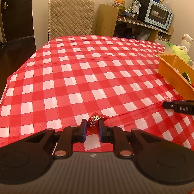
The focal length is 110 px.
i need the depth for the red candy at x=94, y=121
0.145 m

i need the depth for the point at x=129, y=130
0.207 m

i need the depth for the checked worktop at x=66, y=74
0.286 m

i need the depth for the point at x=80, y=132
0.098 m

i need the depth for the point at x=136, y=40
0.577 m

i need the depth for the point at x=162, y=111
0.252 m

